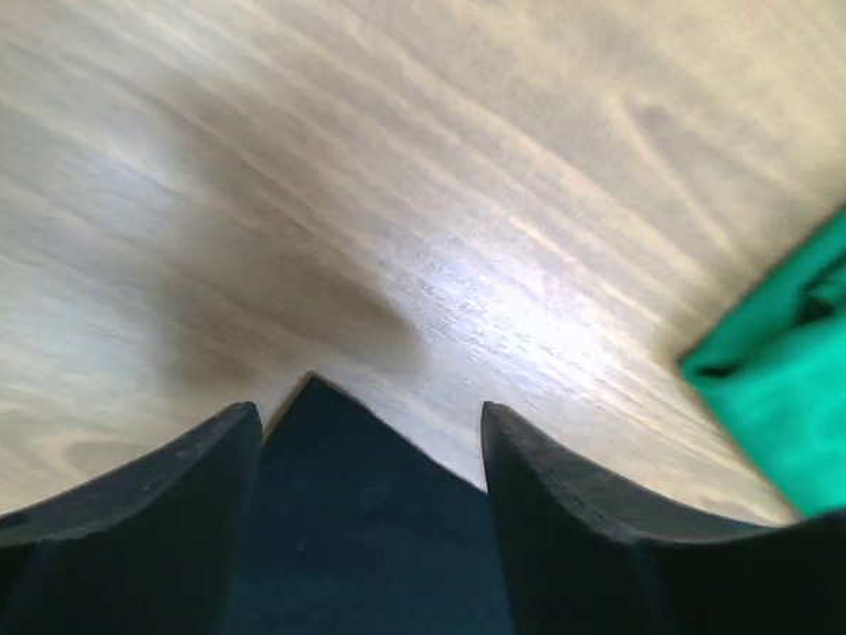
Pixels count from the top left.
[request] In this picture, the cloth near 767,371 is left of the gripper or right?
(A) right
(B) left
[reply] A
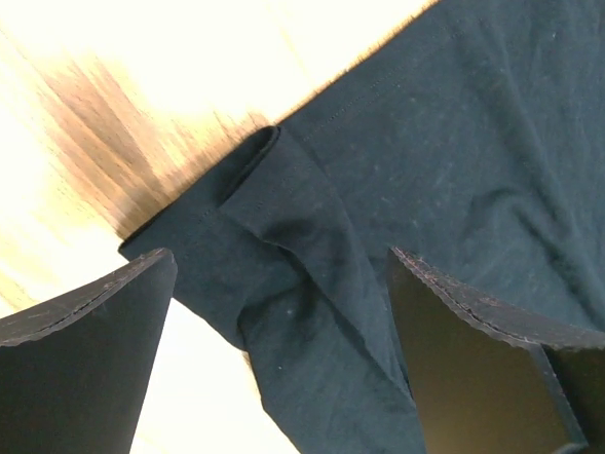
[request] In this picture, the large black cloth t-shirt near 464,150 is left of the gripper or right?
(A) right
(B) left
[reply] A
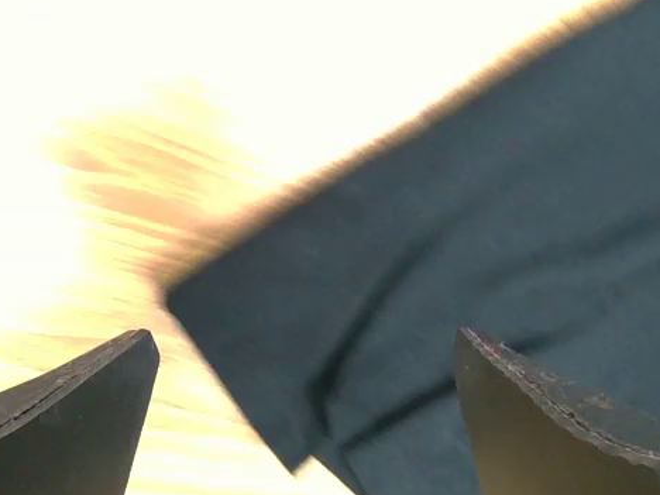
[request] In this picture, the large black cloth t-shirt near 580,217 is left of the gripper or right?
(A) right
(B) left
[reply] A
